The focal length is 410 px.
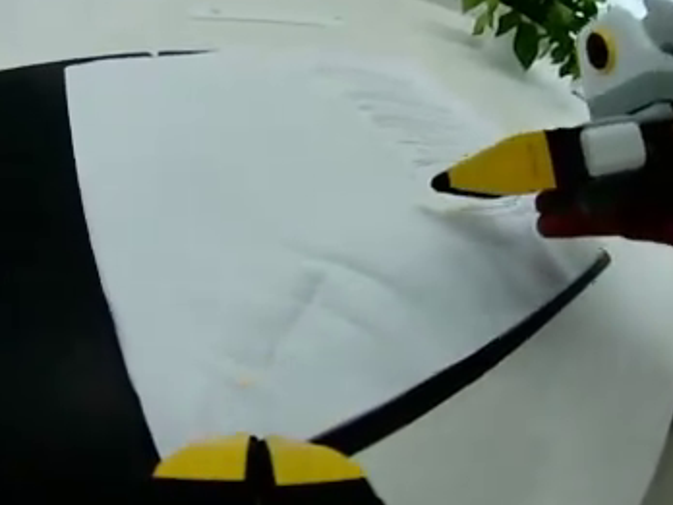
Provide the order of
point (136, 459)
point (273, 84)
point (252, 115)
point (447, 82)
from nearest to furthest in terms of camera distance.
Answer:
1. point (136, 459)
2. point (252, 115)
3. point (273, 84)
4. point (447, 82)

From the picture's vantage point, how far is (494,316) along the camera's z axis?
195 millimetres

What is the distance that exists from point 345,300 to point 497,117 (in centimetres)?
40.2

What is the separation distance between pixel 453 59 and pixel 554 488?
0.641 m

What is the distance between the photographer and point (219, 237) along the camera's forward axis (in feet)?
0.568

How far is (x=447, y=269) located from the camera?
20.6 centimetres

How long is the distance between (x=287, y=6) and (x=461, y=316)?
0.525 metres

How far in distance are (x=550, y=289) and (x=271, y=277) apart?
7.01 inches

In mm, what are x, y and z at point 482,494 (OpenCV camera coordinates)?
(64, 96, 138)

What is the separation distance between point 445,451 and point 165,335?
11.8 cm

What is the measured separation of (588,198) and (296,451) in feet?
0.592

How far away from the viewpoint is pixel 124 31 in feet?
1.011

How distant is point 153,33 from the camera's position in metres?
0.320

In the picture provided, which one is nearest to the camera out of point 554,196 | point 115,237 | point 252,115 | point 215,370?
point 215,370

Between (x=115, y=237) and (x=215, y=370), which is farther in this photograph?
(x=115, y=237)

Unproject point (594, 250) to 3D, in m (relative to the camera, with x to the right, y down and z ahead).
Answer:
(0.232, -0.001, 0.310)

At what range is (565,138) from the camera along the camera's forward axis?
0.163m

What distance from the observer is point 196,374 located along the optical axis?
12.8 centimetres

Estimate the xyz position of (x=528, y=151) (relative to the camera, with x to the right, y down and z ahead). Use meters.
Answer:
(0.091, -0.045, 0.170)

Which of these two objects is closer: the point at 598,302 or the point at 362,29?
the point at 598,302

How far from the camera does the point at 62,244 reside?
0.143 meters

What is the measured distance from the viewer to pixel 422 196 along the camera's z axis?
0.804 feet

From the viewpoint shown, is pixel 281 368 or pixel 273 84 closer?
pixel 281 368
